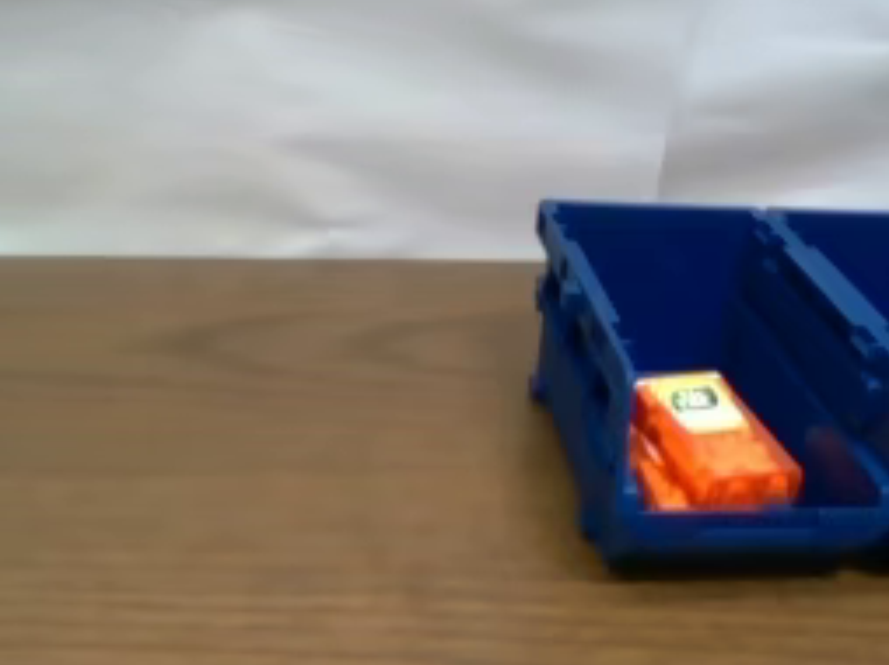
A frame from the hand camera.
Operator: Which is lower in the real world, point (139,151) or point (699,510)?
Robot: point (699,510)
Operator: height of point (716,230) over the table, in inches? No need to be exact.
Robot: 3 inches
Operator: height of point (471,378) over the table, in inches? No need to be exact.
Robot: 0 inches
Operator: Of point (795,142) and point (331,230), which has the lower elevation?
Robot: point (331,230)
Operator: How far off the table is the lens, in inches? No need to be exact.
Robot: 10 inches
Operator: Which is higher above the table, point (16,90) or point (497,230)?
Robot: point (16,90)
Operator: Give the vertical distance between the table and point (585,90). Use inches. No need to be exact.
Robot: 4 inches
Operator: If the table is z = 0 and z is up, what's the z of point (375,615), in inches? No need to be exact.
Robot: 0 inches
